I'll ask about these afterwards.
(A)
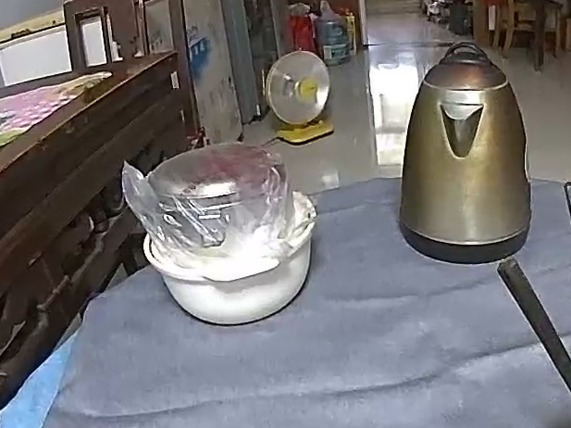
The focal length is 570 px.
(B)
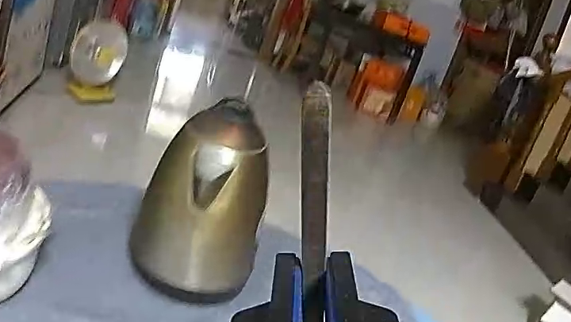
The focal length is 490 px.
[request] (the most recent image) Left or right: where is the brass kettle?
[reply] left
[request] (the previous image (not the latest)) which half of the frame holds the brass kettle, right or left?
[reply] right
